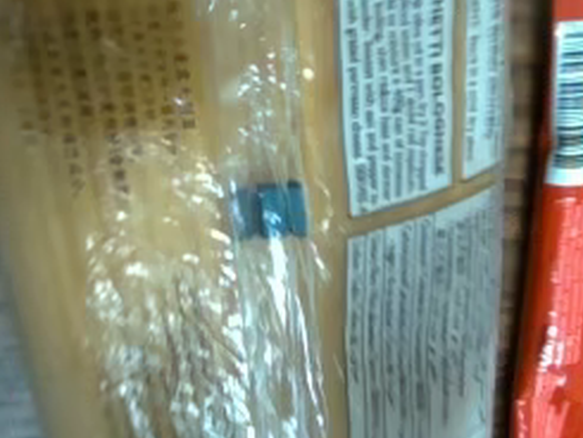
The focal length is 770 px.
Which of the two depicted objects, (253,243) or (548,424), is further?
(548,424)

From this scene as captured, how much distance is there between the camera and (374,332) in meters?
0.121

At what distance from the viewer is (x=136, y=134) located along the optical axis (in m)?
0.100

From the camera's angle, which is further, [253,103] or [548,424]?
[548,424]

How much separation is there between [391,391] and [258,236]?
3.8 cm

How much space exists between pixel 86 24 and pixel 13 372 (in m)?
0.072

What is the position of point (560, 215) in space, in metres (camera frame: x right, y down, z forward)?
(0.056, -0.001, 0.158)

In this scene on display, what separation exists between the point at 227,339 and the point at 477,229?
0.044 meters

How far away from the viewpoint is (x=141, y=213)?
105 millimetres

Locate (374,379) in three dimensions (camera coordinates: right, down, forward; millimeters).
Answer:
(14, 26, 124)

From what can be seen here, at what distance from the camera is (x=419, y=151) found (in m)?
0.111

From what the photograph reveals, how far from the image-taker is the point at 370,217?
0.367ft

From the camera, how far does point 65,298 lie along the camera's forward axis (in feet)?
0.368

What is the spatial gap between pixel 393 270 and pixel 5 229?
57 mm

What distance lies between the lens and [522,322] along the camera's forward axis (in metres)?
0.176

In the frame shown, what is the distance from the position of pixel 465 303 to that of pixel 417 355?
0.012 meters

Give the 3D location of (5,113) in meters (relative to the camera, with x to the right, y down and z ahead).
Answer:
(-0.037, -0.014, 0.100)

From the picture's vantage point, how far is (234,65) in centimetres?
9.7

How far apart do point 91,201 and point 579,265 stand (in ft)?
0.352

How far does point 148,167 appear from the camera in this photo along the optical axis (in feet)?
0.335

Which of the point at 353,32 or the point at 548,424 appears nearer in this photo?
the point at 353,32
